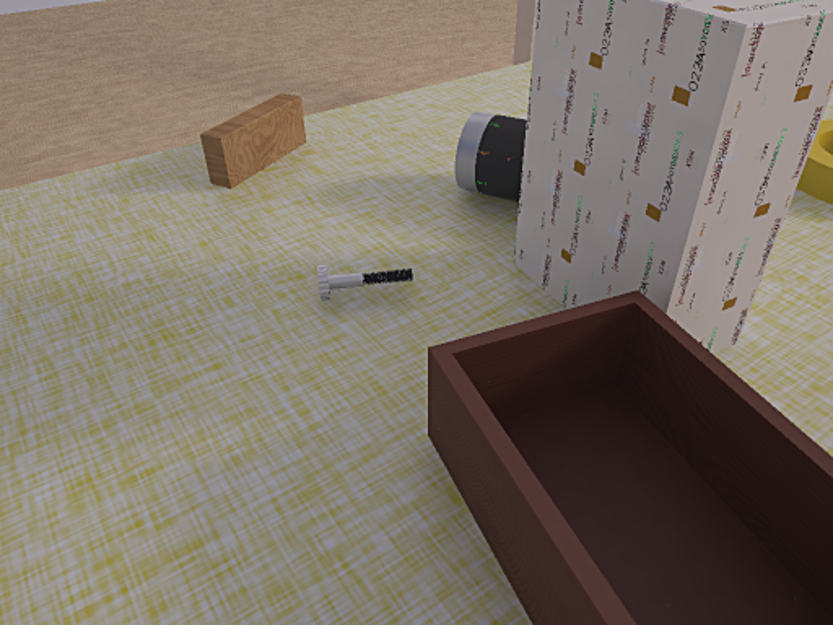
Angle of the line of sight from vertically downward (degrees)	52
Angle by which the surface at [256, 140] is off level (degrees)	90
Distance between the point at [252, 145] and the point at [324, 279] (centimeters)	18.4
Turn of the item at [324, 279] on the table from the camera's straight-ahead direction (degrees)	82
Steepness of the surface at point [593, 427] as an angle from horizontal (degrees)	0
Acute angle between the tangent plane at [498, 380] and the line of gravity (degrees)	0
